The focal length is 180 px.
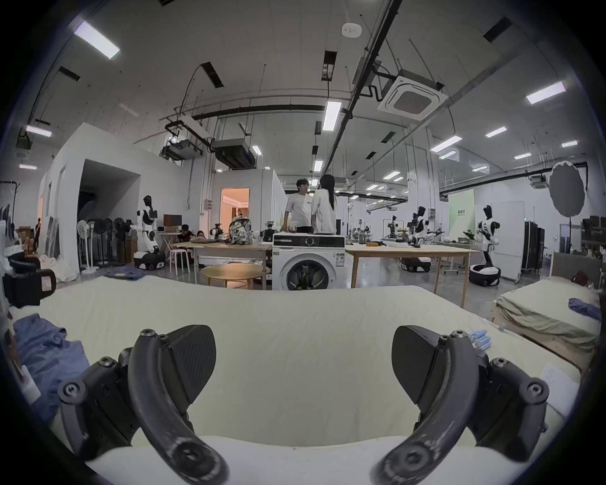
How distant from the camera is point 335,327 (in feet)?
1.824

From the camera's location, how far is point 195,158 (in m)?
5.231

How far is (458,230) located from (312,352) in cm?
522.9

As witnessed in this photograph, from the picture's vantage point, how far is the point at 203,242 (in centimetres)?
160.4

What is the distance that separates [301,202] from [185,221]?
4.596 meters

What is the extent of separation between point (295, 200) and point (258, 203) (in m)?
3.459

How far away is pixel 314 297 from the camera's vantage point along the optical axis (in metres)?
0.845

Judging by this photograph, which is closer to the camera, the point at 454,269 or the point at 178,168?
the point at 454,269

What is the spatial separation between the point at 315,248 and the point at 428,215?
598.6 cm

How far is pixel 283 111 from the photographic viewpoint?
529.7cm

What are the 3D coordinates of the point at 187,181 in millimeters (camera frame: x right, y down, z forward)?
(-4077, -2147, 5247)

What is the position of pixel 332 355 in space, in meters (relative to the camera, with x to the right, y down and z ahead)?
(0.078, 0.297, 0.409)

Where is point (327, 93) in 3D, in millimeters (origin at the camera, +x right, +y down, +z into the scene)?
(586, -3572, 3310)

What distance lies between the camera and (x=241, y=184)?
612.3 cm

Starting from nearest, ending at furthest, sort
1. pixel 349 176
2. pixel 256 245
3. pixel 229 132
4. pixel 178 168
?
1. pixel 256 245
2. pixel 178 168
3. pixel 229 132
4. pixel 349 176

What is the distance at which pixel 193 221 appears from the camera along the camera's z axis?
17.561ft

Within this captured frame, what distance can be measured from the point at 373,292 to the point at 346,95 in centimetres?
455.5

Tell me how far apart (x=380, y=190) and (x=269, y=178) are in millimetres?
5309

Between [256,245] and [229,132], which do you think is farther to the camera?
[229,132]

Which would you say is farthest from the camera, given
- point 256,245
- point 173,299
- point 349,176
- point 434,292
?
point 349,176

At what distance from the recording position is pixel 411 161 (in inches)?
222.35

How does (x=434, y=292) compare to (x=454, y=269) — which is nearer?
(x=434, y=292)

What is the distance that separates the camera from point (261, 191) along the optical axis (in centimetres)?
617.0
